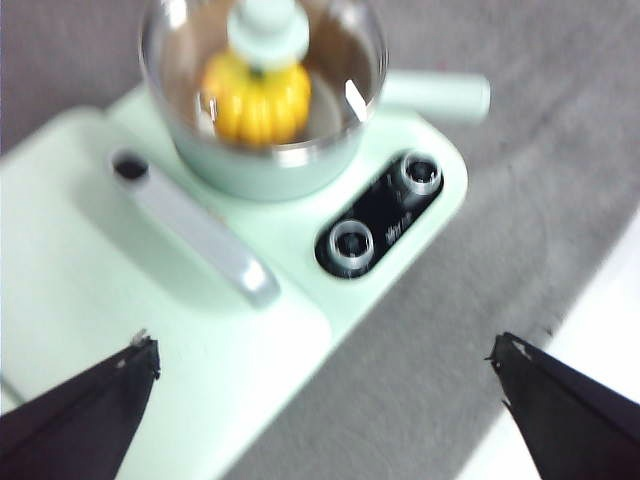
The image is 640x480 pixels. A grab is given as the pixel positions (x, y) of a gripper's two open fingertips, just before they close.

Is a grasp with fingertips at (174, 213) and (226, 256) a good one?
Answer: No

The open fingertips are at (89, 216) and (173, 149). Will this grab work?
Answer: No

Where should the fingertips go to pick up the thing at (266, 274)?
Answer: [[174, 260], [224, 210]]

